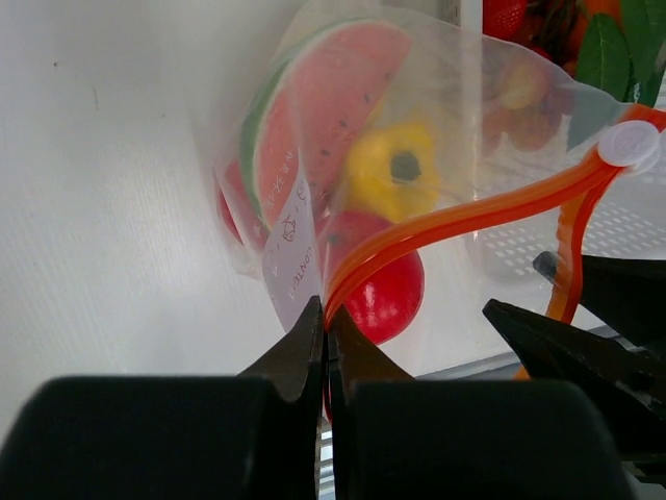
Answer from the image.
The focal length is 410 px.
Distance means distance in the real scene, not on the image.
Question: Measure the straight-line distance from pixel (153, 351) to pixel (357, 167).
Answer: 9.9 inches or so.

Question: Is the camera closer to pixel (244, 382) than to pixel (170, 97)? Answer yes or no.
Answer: yes

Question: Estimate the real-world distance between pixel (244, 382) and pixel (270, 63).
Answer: Roughly 12.8 inches.

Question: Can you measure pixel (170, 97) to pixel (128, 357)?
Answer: Around 9.0 inches, point to point.

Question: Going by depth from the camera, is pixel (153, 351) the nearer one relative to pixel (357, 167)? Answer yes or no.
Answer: no

